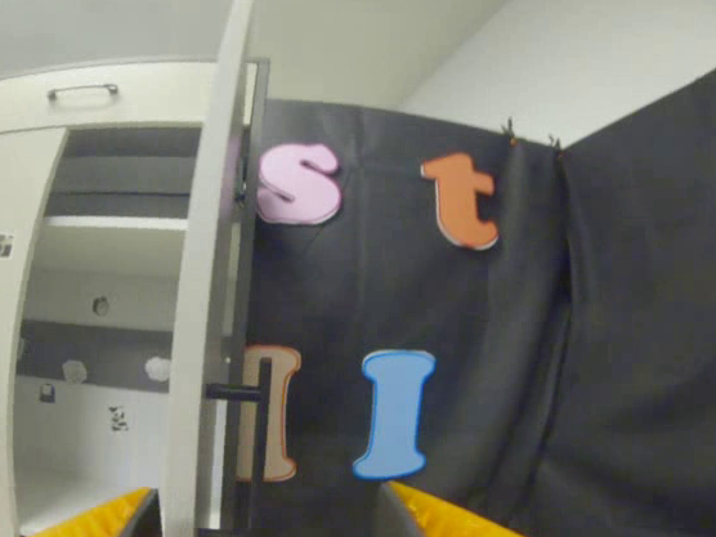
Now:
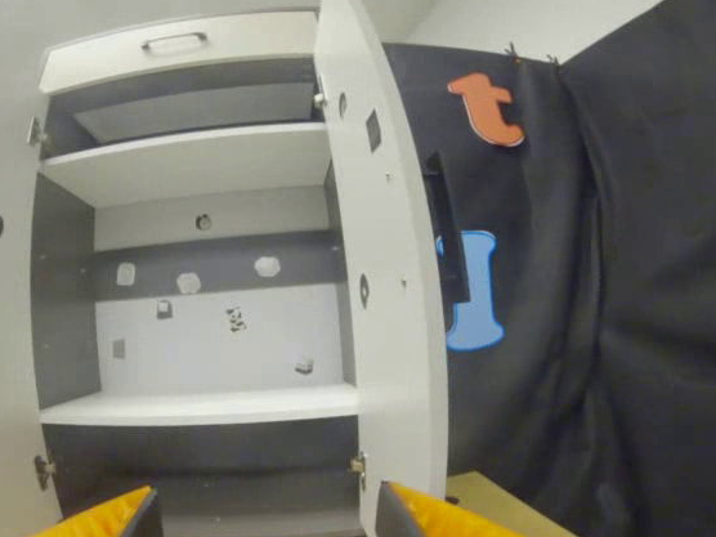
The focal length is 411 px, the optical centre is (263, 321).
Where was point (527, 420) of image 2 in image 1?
out of view
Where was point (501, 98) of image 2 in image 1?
[481, 187]
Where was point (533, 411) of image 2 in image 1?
out of view
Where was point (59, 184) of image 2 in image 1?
out of view
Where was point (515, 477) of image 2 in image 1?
out of view
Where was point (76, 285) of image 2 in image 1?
out of view
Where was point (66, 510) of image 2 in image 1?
out of view
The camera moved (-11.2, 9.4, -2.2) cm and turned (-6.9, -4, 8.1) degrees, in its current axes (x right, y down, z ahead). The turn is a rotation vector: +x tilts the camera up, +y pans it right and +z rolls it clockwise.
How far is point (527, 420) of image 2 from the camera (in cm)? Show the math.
Match in image 1: out of view, so can't triangulate
Estimated depth ≈ 81.2 cm
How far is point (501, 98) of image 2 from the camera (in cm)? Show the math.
Match in image 1: (481, 187)
Lens distortion: too large to triangulate
Estimated depth ≈ 80.9 cm
